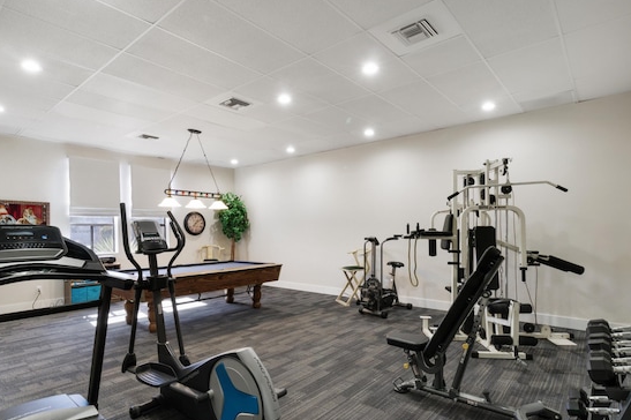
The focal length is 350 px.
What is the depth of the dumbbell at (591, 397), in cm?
197.2
